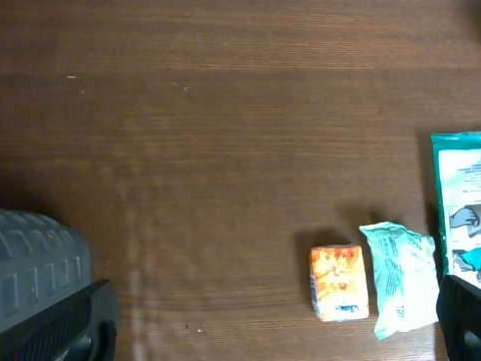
the orange box at x=337, y=269 grasp width: 57 mm
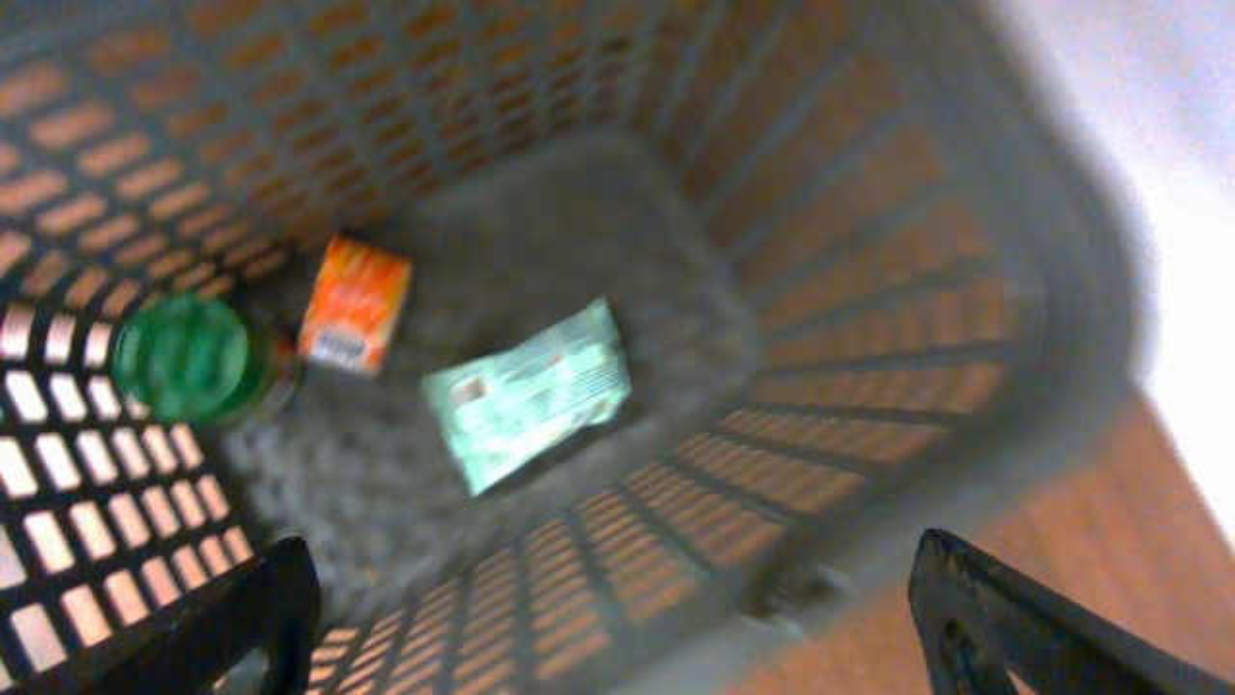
the green round lid at x=186, y=367 grasp width: 65 mm
